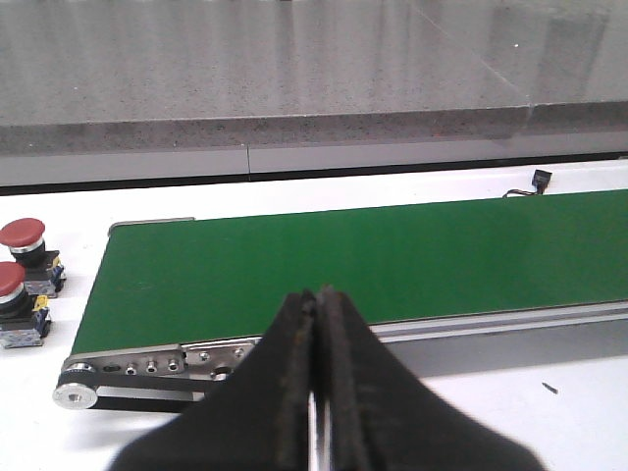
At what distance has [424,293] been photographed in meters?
0.39

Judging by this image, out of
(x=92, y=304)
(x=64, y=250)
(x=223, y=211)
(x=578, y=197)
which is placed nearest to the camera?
(x=92, y=304)

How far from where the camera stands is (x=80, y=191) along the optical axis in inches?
24.59

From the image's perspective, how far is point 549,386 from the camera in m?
0.40

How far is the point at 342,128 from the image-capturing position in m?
0.62

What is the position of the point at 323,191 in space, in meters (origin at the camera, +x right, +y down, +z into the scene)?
(0.011, -0.029, 0.632)

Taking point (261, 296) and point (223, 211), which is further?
point (223, 211)

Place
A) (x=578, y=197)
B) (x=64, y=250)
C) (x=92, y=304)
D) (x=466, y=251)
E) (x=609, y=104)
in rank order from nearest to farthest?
(x=92, y=304) → (x=466, y=251) → (x=578, y=197) → (x=64, y=250) → (x=609, y=104)

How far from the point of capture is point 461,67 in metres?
0.76

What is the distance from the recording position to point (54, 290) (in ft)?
1.54

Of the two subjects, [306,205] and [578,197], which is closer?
[578,197]

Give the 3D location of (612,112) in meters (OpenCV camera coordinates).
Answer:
(0.402, -0.137, 0.655)

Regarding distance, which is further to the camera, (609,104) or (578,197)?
(609,104)

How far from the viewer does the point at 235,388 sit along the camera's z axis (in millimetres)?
74

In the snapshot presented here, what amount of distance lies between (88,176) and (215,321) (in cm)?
36.4

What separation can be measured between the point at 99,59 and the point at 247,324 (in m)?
0.59

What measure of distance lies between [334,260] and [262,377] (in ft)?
1.13

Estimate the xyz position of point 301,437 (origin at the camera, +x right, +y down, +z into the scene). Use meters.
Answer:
(-0.002, 0.030, 0.066)

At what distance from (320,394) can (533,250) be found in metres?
0.39

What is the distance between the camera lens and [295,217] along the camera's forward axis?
0.47 metres

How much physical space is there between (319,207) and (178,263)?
230mm

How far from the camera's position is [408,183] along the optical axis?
25.74 inches

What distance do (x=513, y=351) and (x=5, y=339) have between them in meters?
0.44
